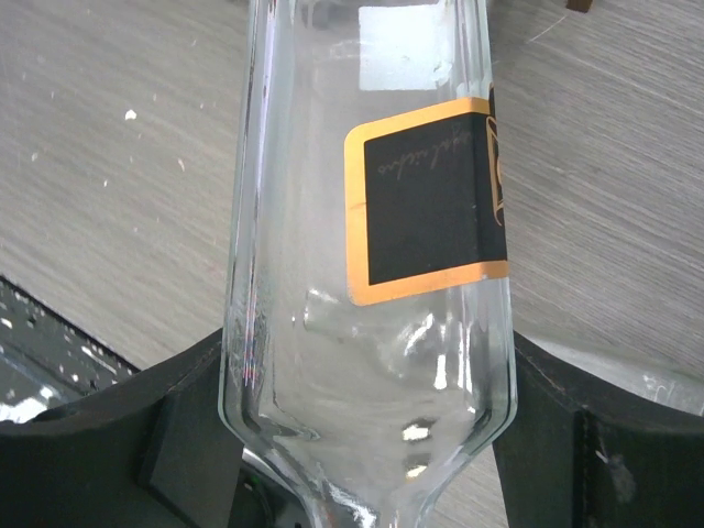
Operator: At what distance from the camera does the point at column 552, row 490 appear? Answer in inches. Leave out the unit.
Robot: 3.4
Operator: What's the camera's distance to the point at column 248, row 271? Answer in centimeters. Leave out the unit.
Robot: 10.7
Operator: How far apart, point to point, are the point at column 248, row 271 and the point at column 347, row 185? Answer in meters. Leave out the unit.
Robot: 0.029
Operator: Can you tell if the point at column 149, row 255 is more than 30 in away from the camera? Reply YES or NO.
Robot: NO
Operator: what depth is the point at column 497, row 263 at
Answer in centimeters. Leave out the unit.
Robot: 10.0
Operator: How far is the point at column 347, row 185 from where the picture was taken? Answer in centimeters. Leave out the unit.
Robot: 10.5
